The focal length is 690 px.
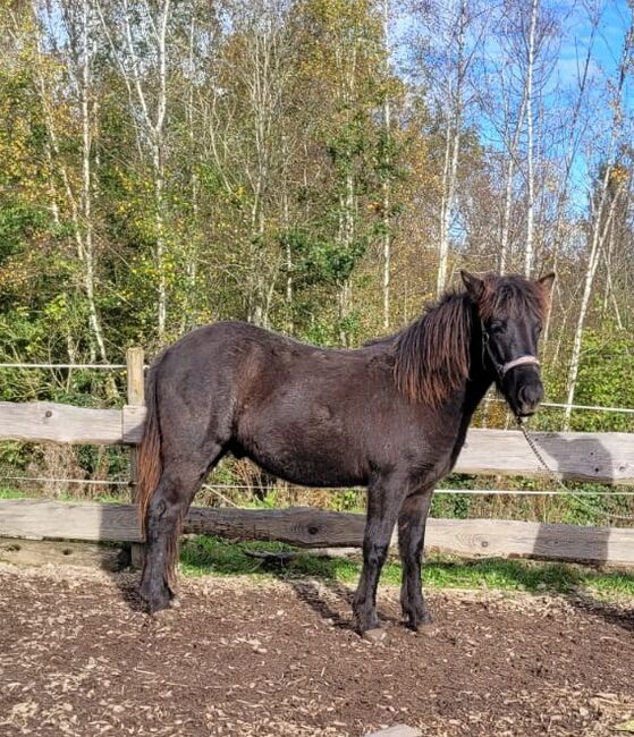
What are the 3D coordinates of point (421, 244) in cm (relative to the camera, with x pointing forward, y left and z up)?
(1814, -275, 327)

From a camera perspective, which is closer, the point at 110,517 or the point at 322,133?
the point at 110,517

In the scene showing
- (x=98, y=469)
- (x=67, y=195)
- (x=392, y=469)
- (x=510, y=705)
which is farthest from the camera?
(x=67, y=195)

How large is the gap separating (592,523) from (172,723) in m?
5.93

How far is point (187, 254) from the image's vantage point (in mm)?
11680

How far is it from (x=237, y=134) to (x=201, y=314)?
372 centimetres

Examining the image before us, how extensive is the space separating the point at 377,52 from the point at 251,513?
13059mm

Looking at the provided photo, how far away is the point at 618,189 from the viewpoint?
40.9 feet

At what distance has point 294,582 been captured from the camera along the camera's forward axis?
4816 mm

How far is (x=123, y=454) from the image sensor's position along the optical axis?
28.2 ft

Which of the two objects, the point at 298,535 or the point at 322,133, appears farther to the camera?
the point at 322,133

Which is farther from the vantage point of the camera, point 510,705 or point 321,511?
point 321,511

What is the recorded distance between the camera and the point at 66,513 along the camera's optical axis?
509 centimetres

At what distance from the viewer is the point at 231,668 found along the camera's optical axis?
3.31 m

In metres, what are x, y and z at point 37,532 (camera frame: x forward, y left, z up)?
(5.05, 2.05, -1.20)

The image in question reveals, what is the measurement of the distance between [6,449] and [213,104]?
7521mm

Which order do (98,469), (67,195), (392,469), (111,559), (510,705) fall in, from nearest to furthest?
(510,705) < (392,469) < (111,559) < (98,469) < (67,195)

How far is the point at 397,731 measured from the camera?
265 centimetres

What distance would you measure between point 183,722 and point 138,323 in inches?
415

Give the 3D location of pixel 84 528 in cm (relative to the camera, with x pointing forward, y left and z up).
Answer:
(506, 171, -118)

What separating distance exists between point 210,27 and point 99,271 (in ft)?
19.1

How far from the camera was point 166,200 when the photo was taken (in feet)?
38.6

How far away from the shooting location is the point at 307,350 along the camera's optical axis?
13.8ft
